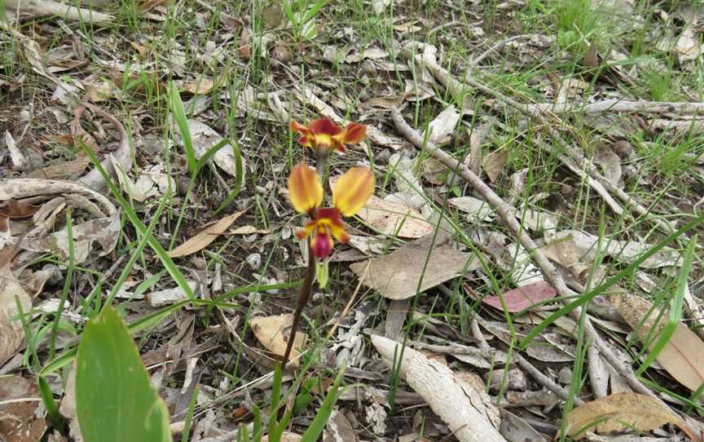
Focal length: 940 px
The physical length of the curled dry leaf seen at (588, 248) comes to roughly 3.5 inches.
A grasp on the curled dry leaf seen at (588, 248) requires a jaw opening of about 0.8 inches.
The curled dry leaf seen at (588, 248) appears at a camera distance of 23.6 inches.
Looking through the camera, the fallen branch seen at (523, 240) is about 22.8 inches away.
